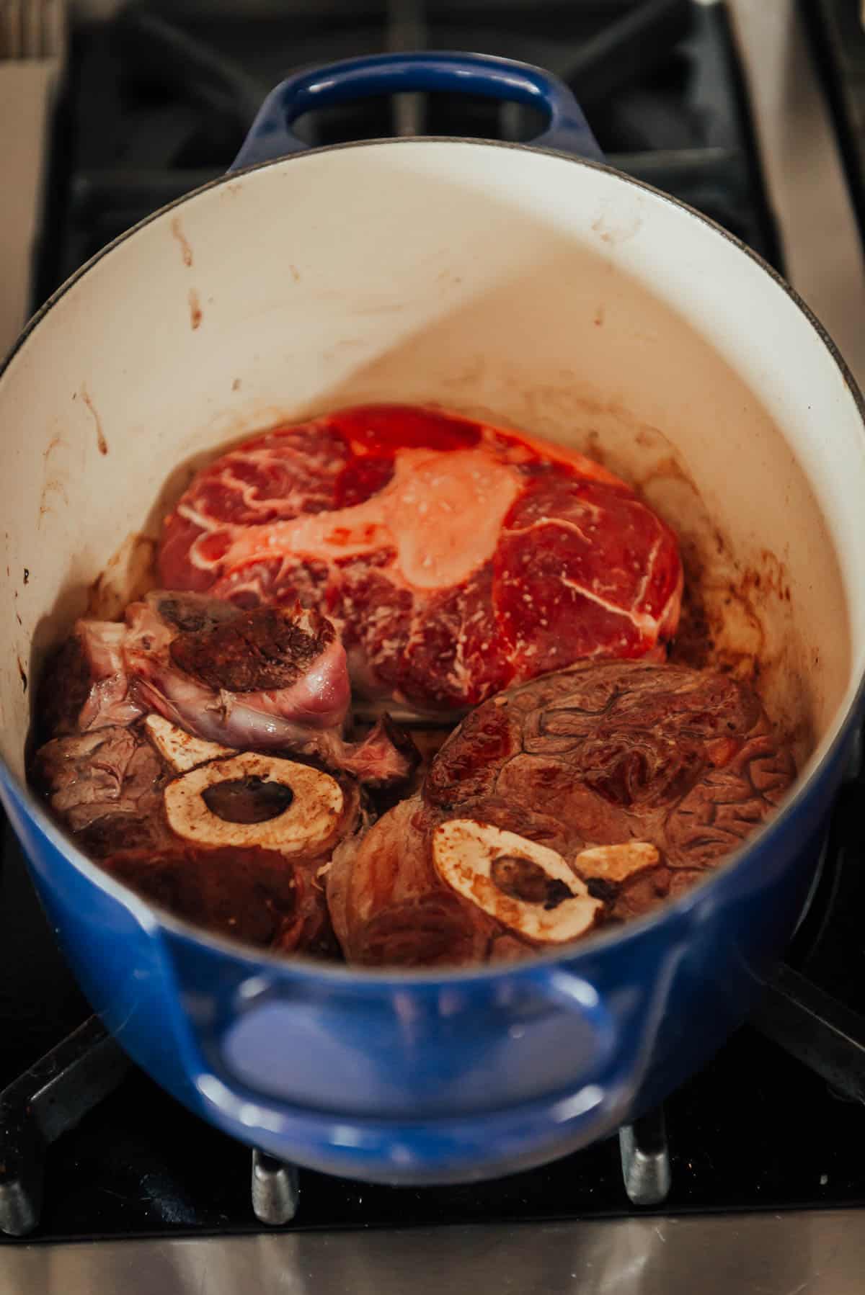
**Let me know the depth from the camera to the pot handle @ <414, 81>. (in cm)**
59.1

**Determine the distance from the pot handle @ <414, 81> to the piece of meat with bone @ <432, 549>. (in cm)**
13.0

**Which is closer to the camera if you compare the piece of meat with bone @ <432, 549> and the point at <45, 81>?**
piece of meat with bone @ <432, 549>

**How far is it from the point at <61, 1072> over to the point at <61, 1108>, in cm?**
1.0

